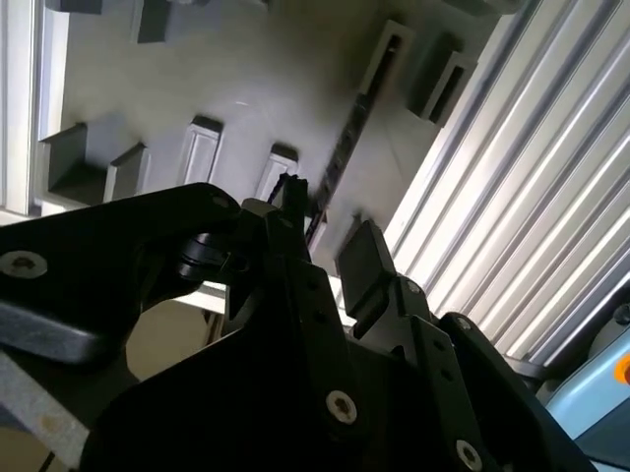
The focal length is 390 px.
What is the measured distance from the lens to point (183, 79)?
21.1cm

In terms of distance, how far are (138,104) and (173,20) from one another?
0.163ft

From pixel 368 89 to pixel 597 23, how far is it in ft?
0.436

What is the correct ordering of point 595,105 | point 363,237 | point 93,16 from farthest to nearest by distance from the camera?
1. point 595,105
2. point 93,16
3. point 363,237

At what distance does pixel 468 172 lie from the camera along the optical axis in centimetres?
25.1

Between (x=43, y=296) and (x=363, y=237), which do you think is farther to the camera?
(x=363, y=237)

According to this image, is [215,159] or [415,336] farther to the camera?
[215,159]

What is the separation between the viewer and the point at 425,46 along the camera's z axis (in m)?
0.207

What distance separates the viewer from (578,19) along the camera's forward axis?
0.209 meters

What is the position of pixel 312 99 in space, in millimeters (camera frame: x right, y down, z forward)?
(-1, -76, 219)

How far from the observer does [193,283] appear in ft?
0.330

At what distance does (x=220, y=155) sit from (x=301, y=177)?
0.051 metres

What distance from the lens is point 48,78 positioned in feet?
0.707

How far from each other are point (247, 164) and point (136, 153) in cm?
6.3

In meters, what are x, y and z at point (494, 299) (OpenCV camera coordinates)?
(0.142, 0.050, 0.303)

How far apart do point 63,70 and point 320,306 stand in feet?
0.715

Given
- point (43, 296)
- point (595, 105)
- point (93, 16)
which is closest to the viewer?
point (43, 296)

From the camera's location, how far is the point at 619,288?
0.989 ft

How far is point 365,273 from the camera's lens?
13.1 cm

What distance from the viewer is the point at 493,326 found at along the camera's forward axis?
1.043 feet

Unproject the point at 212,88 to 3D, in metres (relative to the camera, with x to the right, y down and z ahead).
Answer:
(-0.056, -0.081, 0.214)

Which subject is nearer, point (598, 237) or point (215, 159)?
point (215, 159)

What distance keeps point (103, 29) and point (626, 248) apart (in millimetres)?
367
